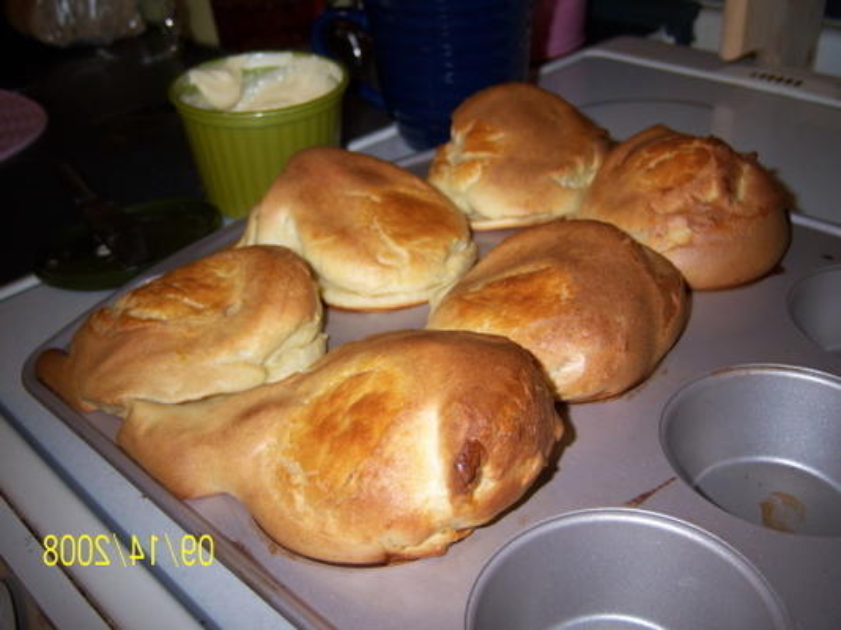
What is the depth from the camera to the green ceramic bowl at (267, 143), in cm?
42.6
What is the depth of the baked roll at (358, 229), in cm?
34.3
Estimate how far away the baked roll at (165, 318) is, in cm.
30.4
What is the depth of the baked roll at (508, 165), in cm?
37.4
